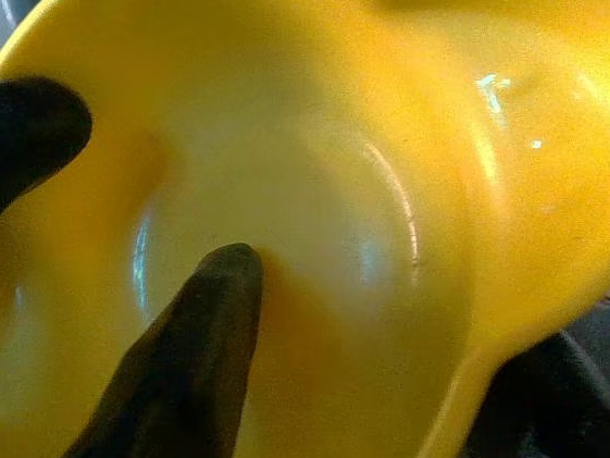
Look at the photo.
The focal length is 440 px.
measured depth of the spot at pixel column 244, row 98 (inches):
4.1
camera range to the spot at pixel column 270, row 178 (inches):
4.2
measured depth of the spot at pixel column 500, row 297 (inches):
2.6
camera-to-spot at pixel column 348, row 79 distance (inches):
3.5
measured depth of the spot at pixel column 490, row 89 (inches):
2.7
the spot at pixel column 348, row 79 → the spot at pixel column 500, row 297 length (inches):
2.0
